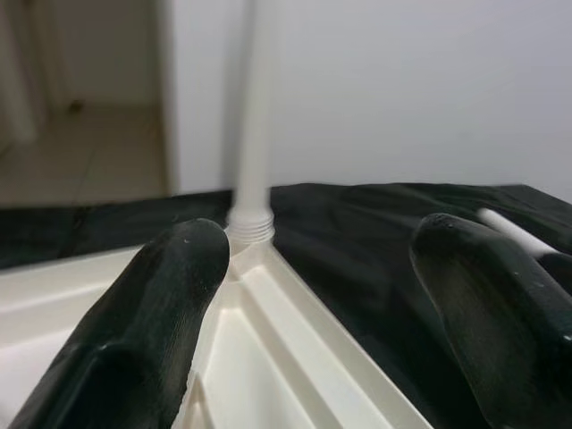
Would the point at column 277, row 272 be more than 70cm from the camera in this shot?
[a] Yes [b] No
b
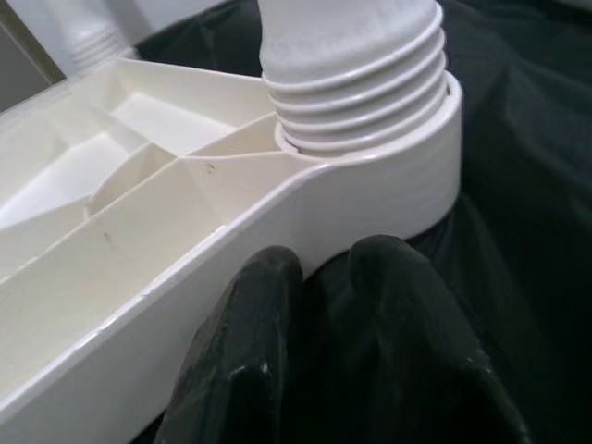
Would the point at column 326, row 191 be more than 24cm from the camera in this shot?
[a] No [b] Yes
a
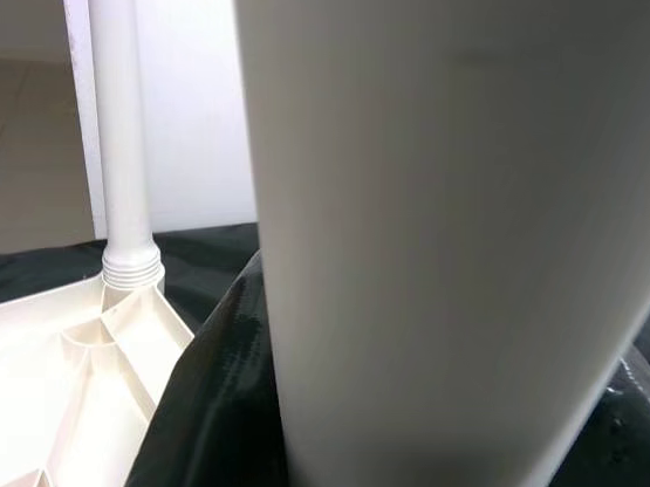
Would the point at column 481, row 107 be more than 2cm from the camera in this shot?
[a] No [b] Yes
b
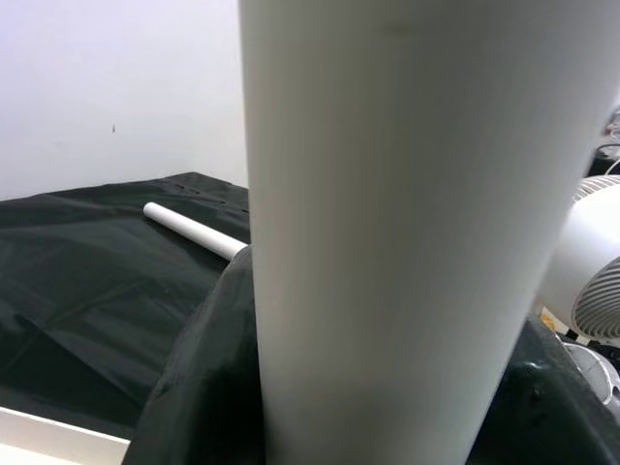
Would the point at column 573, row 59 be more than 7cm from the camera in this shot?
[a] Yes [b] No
b
